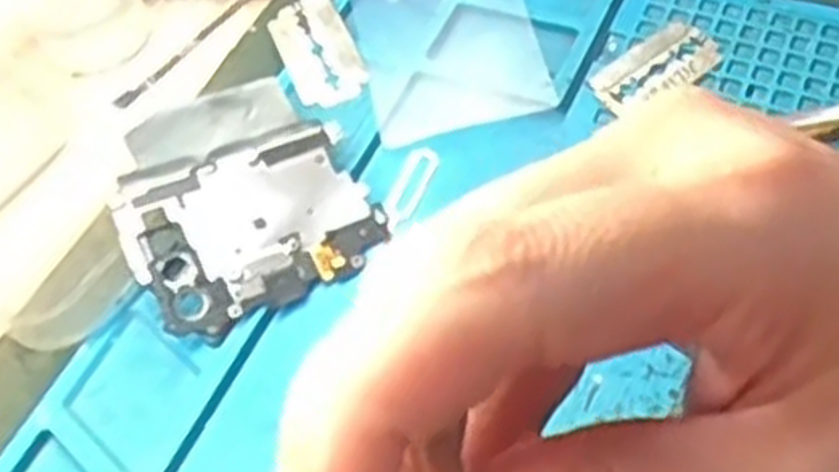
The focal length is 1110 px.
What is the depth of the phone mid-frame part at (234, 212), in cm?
30.5
